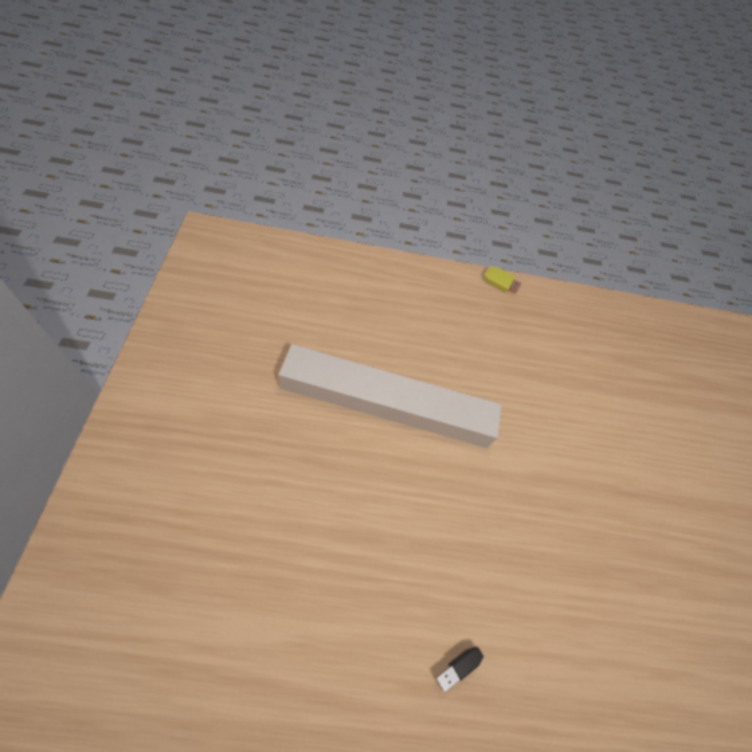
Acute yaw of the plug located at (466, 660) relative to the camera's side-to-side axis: 32°
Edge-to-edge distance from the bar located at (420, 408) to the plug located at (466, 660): 14.1 centimeters
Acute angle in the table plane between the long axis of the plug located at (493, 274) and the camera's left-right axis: 30°
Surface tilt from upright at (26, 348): 0°
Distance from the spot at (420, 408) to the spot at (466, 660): 16.8 centimeters
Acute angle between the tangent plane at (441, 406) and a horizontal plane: 0°
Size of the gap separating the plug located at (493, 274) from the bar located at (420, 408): 14.3 centimeters
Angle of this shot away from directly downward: 31°
